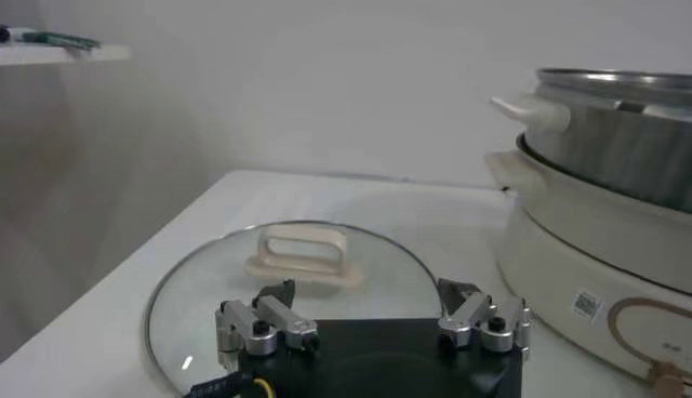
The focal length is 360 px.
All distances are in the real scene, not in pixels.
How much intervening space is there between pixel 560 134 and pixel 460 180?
35.8 centimetres

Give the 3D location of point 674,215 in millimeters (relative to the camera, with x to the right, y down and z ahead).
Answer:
(207, 9, 224)

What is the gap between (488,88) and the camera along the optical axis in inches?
22.62

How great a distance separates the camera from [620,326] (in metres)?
0.27

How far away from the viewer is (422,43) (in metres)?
0.56

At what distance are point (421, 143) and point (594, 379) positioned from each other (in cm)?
42.5

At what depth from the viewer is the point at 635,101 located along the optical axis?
0.23 meters

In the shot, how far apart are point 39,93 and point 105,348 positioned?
23.36 inches

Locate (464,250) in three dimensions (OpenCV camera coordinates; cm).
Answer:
(14.6, 6.1, 45.0)

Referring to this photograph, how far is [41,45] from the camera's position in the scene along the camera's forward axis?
0.40 meters

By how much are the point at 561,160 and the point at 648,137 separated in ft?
0.21

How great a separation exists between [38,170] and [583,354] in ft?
3.06

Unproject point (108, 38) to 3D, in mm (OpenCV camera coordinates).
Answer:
(-406, -276, 593)

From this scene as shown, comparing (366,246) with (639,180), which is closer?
(639,180)

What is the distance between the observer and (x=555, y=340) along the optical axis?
0.32 metres

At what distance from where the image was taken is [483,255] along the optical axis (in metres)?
0.44

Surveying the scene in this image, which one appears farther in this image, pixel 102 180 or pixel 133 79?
pixel 102 180

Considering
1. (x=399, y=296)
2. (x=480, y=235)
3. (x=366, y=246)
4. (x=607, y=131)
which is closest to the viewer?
(x=607, y=131)

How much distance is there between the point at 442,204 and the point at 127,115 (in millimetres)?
585

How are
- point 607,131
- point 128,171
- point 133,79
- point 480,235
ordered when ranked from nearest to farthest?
point 607,131 < point 480,235 < point 133,79 < point 128,171

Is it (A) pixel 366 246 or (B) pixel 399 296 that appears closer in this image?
(B) pixel 399 296

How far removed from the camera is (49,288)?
829 mm

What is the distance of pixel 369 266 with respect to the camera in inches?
15.88
